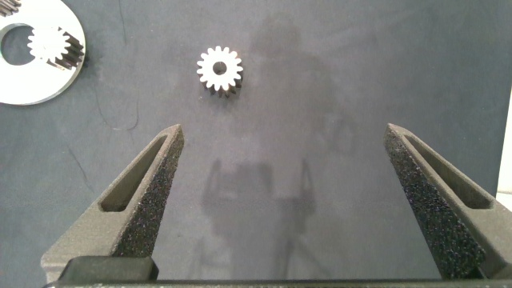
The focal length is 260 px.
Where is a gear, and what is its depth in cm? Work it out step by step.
Position in the image: (219, 72)
Edges: (199, 69), (242, 73)
Apparent size = √((242 − 199)² + (73 − 69)²) = 43 px
Real size ≈ 4.8 cm
Distance = focal length × real size ÷ apparent size = 260 × 4.8 ÷ 43 = 29.0 cm
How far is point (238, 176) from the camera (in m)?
0.31
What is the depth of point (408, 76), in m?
0.33
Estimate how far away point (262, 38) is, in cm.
32.2
